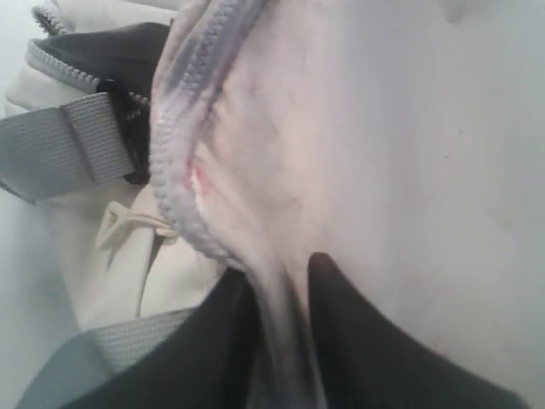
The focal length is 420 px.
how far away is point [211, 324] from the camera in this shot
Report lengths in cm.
8.3 cm or so.
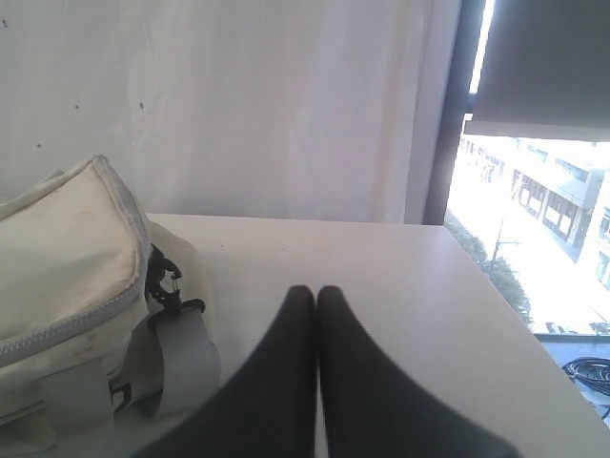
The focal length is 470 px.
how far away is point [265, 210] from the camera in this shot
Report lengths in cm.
80.8 cm or so.
